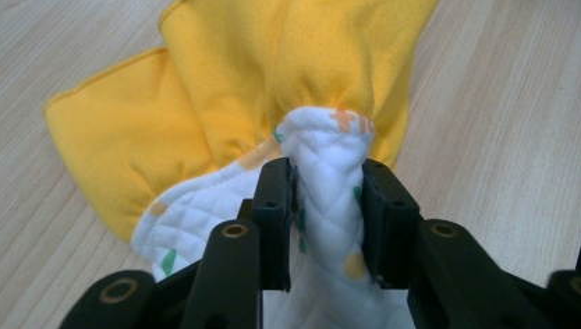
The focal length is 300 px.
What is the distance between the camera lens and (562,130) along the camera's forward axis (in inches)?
6.63

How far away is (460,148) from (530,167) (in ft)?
0.125

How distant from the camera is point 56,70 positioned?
181mm

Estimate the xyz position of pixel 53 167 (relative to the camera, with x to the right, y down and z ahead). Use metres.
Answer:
(-0.130, 0.002, 0.165)

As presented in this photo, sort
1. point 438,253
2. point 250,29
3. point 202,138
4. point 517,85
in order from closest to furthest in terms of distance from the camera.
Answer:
point 438,253
point 250,29
point 202,138
point 517,85

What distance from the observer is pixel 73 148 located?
135 mm

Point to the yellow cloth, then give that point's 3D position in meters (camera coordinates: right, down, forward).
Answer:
[226,82], at (-0.027, -0.035, 0.129)

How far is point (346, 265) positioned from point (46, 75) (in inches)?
8.11

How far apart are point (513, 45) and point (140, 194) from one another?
22.5 centimetres

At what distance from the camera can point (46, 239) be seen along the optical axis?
154 millimetres

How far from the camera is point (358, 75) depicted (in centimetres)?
8.3

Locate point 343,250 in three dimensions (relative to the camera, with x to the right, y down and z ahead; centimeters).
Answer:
(1.3, 2.1, 7.4)

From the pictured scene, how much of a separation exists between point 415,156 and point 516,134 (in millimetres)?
59

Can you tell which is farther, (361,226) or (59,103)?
(59,103)

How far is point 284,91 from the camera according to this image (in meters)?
0.079

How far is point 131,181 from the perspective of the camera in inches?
5.09

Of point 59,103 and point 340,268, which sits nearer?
point 340,268

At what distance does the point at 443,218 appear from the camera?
0.511ft
